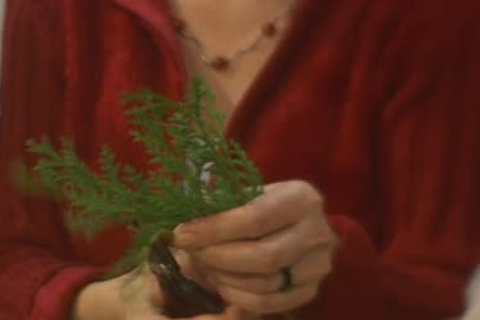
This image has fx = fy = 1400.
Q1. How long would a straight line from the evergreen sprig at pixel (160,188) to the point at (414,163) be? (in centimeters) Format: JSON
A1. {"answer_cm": 26}

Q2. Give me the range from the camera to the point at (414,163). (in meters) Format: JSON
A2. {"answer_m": 1.00}

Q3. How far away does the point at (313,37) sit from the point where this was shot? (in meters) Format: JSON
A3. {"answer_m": 1.02}

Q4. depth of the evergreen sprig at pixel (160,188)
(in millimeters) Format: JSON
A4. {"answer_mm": 832}

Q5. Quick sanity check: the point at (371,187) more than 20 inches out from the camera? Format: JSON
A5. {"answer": true}

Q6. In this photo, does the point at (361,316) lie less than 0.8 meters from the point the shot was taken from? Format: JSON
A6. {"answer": false}

